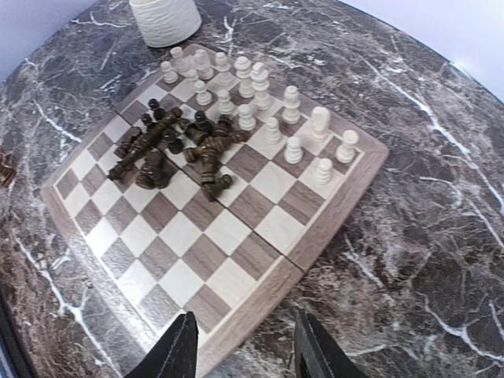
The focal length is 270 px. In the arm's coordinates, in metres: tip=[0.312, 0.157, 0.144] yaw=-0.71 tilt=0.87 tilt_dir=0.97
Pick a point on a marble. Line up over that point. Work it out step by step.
Marble: at (405, 287)
Going straight down, the gripper lands at: (264, 314)
Error right in the picture ~ 0.128 m
Error up in the picture ~ 0.011 m
Picture right, in the arm's axes = (cos(yaw), sin(yaw)) = (cos(-0.71), sin(-0.71)) = (0.758, -0.652)
Picture up, in the arm's axes = (-sin(yaw), cos(yaw)) = (0.652, 0.758)
Move = error right * picture right + error up * picture up = 0.128 * (0.758, -0.652) + 0.011 * (0.652, 0.758) = (0.104, -0.075) m
Goal = tip + move = (0.312, 0.157) + (0.104, -0.075) = (0.416, 0.082) m
Length of the move = sqrt(0.104**2 + (-0.075)**2) = 0.128 m
Already lined up (within 0.02 m)? 0.128 >= 0.02, so no
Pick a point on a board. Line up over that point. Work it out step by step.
Board: at (167, 252)
Going straight down, the gripper lands at: (264, 314)
Error right in the picture ~ -0.083 m
Error up in the picture ~ 0.050 m
Picture right, in the arm's axes = (cos(yaw), sin(yaw)) = (cos(-0.71), sin(-0.71)) = (0.758, -0.652)
Picture up, in the arm's axes = (-sin(yaw), cos(yaw)) = (0.652, 0.758)
Move = error right * picture right + error up * picture up = -0.083 * (0.758, -0.652) + 0.050 * (0.652, 0.758) = (-0.030, 0.092) m
Goal = tip + move = (0.312, 0.157) + (-0.030, 0.092) = (0.282, 0.249) m
Length of the move = sqrt((-0.030)**2 + 0.092**2) = 0.097 m
Already lined up (within 0.02 m)? 0.097 >= 0.02, so no
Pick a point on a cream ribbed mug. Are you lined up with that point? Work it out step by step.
Cream ribbed mug: at (167, 23)
Going straight down, the gripper lands at: (264, 314)
Error right in the picture ~ -0.127 m
Error up in the picture ~ 0.368 m
Picture right, in the arm's axes = (cos(yaw), sin(yaw)) = (cos(-0.71), sin(-0.71)) = (0.758, -0.652)
Picture up, in the arm's axes = (-sin(yaw), cos(yaw)) = (0.652, 0.758)
Move = error right * picture right + error up * picture up = -0.127 * (0.758, -0.652) + 0.368 * (0.652, 0.758) = (0.144, 0.362) m
Goal = tip + move = (0.312, 0.157) + (0.144, 0.362) = (0.456, 0.519) m
Length of the move = sqrt(0.144**2 + 0.362**2) = 0.390 m
Lined up (within 0.02 m)? 0.390 >= 0.02, so no
